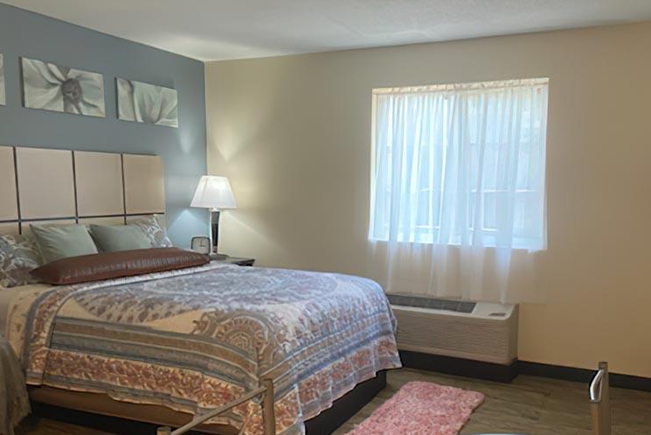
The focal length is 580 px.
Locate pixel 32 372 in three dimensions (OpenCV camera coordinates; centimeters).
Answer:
(-160, 85, 328)

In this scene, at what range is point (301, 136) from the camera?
5.21 metres

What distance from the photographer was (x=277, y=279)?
379 cm

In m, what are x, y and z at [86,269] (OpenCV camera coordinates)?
(-1.43, 0.32, 3.63)

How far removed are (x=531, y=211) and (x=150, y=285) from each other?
8.79 ft

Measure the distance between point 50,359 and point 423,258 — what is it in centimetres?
271

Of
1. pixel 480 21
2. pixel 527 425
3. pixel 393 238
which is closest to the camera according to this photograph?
pixel 527 425

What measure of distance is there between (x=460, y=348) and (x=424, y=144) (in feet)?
5.26

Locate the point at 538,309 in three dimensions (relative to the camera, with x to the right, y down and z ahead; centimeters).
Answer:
(161, 69, 424)

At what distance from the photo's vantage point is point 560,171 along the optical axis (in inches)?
162

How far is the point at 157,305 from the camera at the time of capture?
10.2ft

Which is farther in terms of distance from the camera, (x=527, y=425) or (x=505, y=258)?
(x=505, y=258)

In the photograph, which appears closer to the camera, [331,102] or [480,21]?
[480,21]

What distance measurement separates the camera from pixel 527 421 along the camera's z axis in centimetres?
339

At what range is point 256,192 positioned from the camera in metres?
5.47

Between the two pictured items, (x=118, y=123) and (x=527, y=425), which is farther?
(x=118, y=123)

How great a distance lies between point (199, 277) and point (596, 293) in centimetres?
278

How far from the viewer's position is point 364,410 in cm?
359

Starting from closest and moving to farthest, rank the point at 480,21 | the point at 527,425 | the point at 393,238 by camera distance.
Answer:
the point at 527,425
the point at 480,21
the point at 393,238

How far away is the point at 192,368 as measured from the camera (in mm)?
2885

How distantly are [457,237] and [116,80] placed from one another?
290cm

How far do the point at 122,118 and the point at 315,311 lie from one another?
255 centimetres

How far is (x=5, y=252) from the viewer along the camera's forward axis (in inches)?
148
